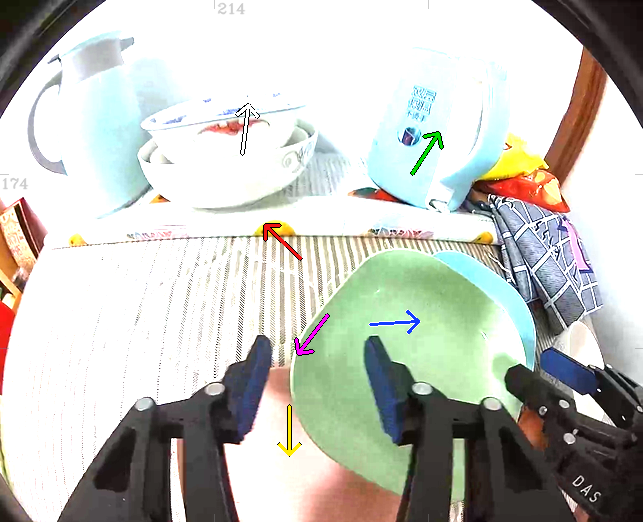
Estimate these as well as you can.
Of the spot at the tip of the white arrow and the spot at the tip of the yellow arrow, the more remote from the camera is the spot at the tip of the white arrow.
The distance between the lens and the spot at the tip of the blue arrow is 15.1 centimetres.
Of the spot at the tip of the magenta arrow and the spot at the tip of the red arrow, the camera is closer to the spot at the tip of the magenta arrow.
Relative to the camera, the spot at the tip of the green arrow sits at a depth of 20.3 centimetres.
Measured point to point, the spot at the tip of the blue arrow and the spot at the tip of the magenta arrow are 8.5 centimetres apart.
